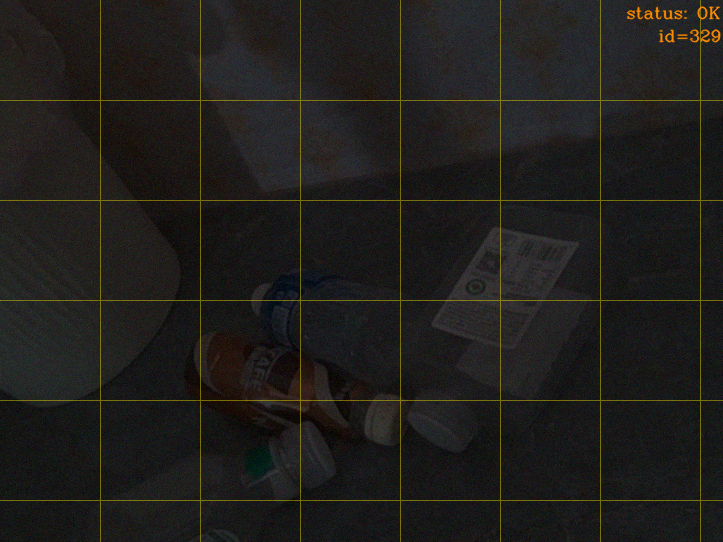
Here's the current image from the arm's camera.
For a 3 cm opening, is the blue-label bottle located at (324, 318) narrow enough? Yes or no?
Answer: no
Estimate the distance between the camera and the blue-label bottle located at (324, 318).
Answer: approx. 42.3 cm
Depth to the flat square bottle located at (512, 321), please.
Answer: approx. 37.1 cm
